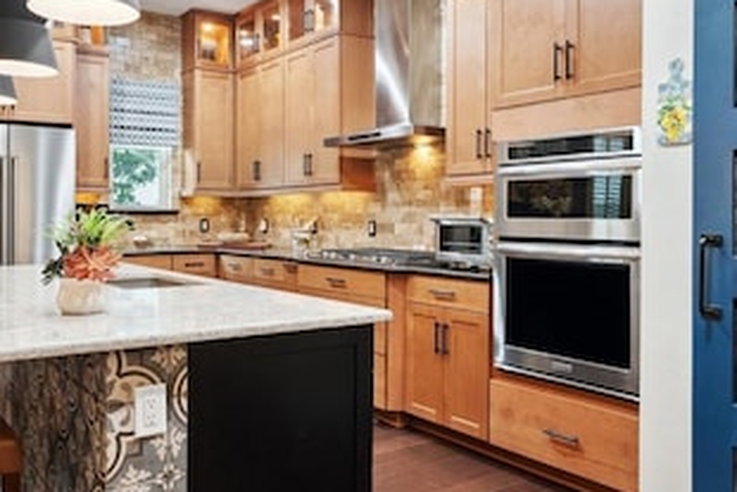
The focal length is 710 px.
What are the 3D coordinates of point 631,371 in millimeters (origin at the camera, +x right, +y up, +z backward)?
(1009, -484, -2860)

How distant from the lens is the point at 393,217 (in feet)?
16.9

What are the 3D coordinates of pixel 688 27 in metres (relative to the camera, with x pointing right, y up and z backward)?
(1.08, 0.75, -2.47)

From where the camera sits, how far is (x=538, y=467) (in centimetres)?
335

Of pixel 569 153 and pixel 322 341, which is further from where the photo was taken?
pixel 569 153

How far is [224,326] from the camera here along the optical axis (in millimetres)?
1786

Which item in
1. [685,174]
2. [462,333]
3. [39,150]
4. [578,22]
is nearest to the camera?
[685,174]

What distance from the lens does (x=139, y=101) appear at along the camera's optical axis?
6050 mm

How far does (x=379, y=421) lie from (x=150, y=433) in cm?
263

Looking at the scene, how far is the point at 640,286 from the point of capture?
2777 millimetres

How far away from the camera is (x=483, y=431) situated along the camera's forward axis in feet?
11.5

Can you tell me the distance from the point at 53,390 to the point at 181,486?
539 mm

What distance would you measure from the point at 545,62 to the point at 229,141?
363cm

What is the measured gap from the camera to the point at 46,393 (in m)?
2.13

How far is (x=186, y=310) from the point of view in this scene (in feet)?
6.82

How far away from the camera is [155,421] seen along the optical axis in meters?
1.77

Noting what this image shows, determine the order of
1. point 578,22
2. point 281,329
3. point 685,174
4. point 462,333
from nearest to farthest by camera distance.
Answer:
point 281,329 < point 685,174 < point 578,22 < point 462,333

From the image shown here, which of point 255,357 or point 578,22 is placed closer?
point 255,357

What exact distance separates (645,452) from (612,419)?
9.7 inches

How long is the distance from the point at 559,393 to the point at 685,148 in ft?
3.92

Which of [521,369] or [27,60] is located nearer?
[27,60]

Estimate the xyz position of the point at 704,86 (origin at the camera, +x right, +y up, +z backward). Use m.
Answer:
(1.09, 0.53, -2.39)

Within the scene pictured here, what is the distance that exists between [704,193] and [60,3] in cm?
216
